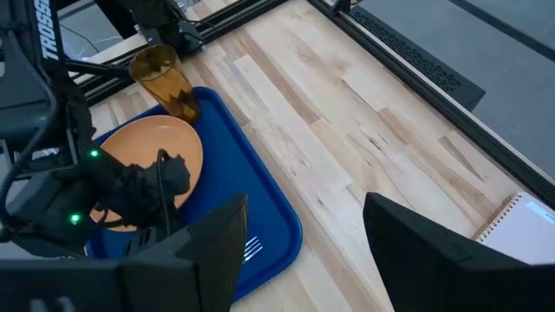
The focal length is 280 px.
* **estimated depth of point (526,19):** 71 inches
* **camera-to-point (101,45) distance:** 84 inches
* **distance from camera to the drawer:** No drawer in view
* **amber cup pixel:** (165,80)
